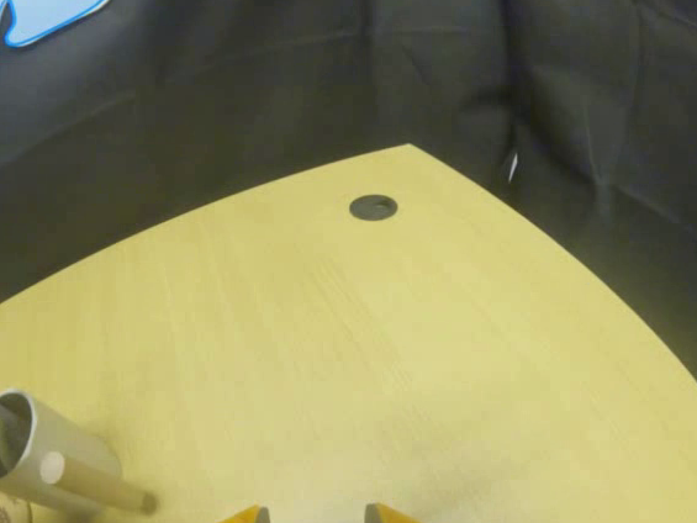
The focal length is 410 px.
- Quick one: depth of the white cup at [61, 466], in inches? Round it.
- 6 in
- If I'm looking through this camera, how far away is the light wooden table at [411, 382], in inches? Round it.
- 11 in
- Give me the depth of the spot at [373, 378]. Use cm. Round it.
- 29 cm
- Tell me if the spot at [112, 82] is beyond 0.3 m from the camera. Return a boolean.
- True
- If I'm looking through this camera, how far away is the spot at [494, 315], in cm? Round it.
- 33 cm
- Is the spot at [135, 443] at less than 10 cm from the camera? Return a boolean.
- False
